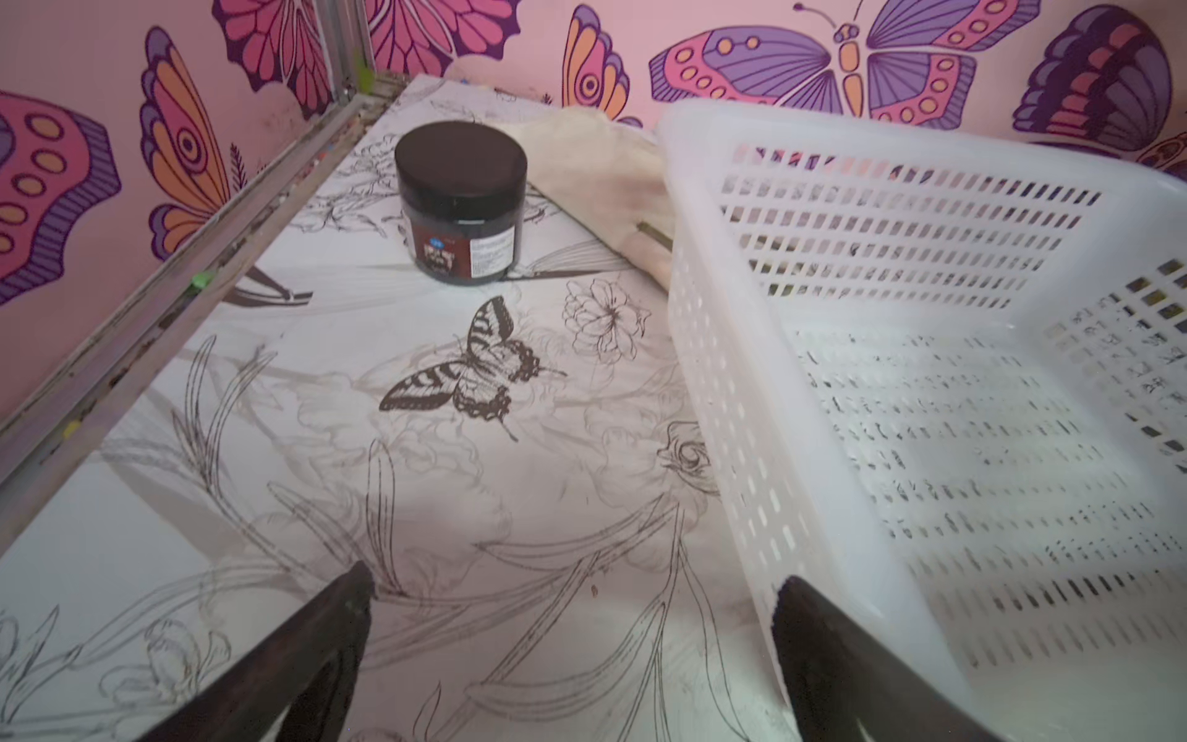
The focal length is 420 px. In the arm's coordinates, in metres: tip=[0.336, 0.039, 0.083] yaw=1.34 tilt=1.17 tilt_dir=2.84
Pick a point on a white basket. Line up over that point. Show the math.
White basket: at (929, 292)
Where the gripper would land: (542, 647)
Error right in the picture ≈ 0.237 m
Error up in the picture ≈ 0.183 m
Picture right, in the arm's axes = (cos(yaw), sin(yaw)) = (cos(1.34), sin(1.34)) = (0.229, 0.973)
Picture up, in the arm's axes = (-sin(yaw), cos(yaw)) = (-0.973, 0.229)
Move = error right * picture right + error up * picture up = 0.237 * (0.229, 0.973) + 0.183 * (-0.973, 0.229) = (-0.124, 0.273) m
Target = tip + move = (0.336, 0.039) + (-0.124, 0.273) = (0.212, 0.312) m
Distance to move = sqrt((-0.124)^2 + 0.273^2) = 0.300 m
Lined up to begin with (within 0.02 m)? 0.300 >= 0.02, so no
